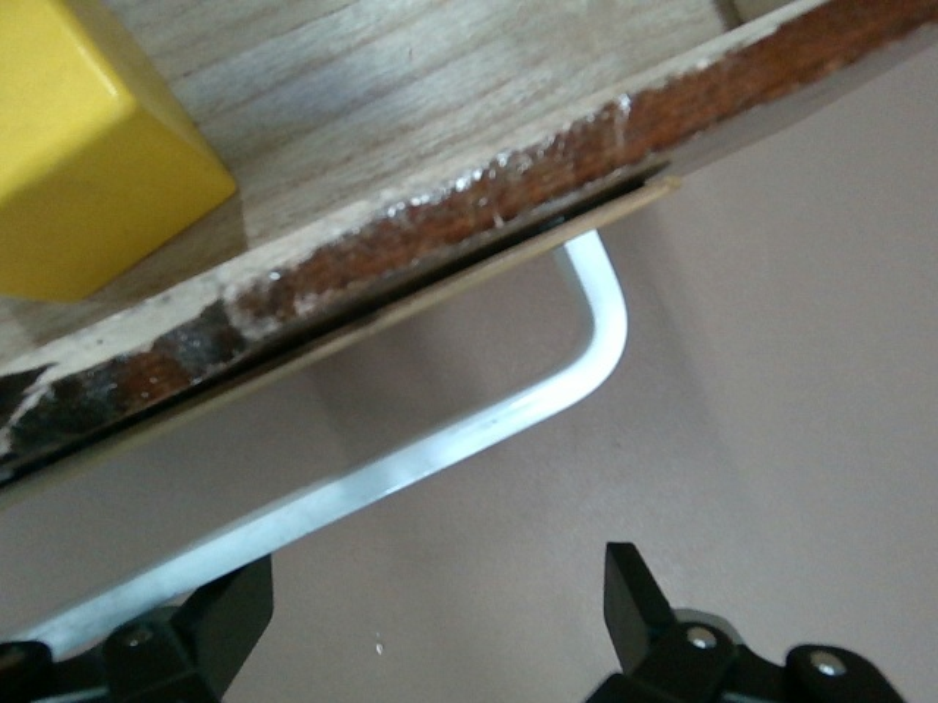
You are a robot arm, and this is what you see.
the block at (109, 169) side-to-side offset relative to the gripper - Left 8 centimetres.
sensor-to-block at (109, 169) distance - 14 centimetres.
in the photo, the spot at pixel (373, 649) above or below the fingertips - Below.
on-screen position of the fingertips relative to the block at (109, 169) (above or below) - Below.
